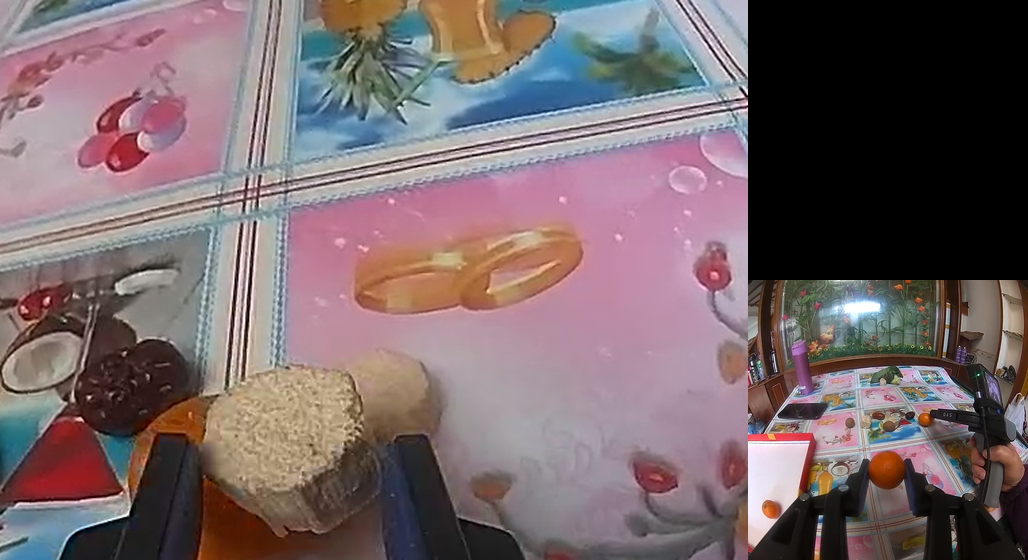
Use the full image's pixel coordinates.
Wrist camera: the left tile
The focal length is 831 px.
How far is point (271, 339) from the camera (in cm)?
19.6
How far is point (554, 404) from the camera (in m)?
0.161
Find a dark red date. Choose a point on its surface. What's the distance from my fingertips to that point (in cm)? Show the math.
Where the fingertips would meet: at (288, 473), depth ~ 12.9 cm
Dark red date: at (130, 387), depth ~ 17.9 cm
Ahead = object depth - fingertip depth = 17.9 - 12.9 = 5.0 cm
Right of the fingertips ~ -3.4 cm
Down from the fingertips ~ -0.5 cm
Distance = sqrt(ahead**2 + right**2 + down**2) = sqrt(5.0**2 + (-3.4)**2 + (-0.5)**2) = 6.1 cm
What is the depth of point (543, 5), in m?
0.267
